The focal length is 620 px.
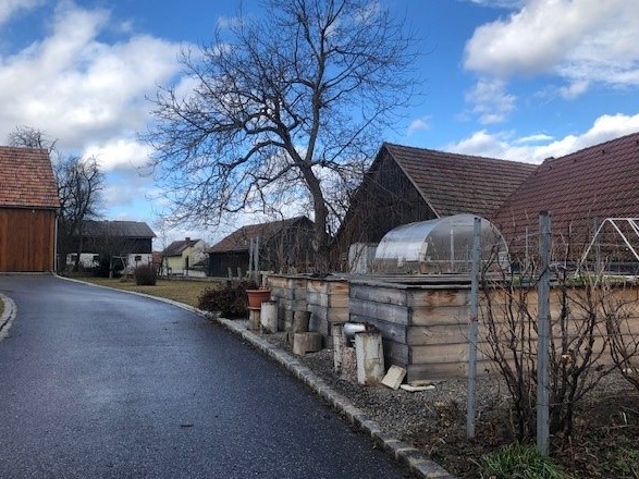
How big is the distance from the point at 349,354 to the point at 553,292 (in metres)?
2.49

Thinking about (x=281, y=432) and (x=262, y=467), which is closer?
(x=262, y=467)

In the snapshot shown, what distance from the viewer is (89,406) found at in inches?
244

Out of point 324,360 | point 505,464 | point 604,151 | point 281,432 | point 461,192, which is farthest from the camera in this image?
point 461,192

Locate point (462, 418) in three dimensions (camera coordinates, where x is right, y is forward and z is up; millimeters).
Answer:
(1229, 5318, -1543)

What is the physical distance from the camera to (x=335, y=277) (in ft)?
33.6

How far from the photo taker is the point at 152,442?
506 centimetres

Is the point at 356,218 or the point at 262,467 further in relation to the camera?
the point at 356,218

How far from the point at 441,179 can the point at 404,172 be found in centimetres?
170

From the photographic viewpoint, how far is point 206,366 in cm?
846

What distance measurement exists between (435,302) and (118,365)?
14.7ft

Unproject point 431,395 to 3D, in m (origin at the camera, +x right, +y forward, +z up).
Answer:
(1.12, 6.19, -1.57)

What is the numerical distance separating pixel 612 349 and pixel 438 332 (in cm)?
216

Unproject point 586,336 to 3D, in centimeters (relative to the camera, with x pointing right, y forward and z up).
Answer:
(199, 459, -73)

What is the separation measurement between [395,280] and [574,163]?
15179mm

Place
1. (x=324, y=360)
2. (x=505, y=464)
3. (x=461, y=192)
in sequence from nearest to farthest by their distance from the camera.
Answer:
1. (x=505, y=464)
2. (x=324, y=360)
3. (x=461, y=192)

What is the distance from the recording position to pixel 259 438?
5.22 meters

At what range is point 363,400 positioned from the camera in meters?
6.25

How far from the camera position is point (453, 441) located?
4.69m

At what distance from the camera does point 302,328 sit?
982 cm

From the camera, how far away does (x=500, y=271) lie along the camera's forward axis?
5.03 m

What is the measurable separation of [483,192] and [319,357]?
18270 mm
